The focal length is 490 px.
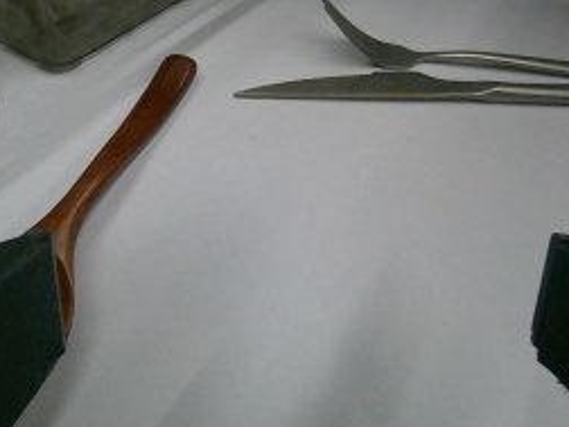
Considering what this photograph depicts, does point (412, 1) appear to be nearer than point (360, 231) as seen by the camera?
No

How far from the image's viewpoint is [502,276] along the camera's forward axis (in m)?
0.182

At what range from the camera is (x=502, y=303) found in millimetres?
174

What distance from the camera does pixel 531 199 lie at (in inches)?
8.32

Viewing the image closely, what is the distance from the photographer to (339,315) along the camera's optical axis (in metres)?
0.160

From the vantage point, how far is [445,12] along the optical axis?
0.311m

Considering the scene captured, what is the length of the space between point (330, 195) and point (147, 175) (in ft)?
0.233

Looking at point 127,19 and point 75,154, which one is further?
point 127,19

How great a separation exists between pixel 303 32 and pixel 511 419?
0.208 m

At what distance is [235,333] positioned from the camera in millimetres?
149

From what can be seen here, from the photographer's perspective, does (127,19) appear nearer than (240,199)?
No

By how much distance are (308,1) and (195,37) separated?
8.2cm

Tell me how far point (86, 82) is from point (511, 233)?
0.189 meters

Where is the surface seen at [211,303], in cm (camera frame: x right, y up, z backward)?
(-2.3, -2.9, -15.4)

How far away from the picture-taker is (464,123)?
23.9 cm

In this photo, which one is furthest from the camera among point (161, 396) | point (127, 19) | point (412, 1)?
point (412, 1)

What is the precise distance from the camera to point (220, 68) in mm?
236

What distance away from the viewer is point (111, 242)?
0.533 ft

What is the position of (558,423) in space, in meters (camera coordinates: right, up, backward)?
(0.081, -0.062, -0.150)

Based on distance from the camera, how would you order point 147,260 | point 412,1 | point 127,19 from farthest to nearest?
point 412,1
point 127,19
point 147,260

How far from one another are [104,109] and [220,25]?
0.090 meters

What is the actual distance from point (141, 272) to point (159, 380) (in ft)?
0.122

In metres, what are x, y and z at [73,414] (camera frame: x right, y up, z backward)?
(-0.056, -0.053, -0.126)
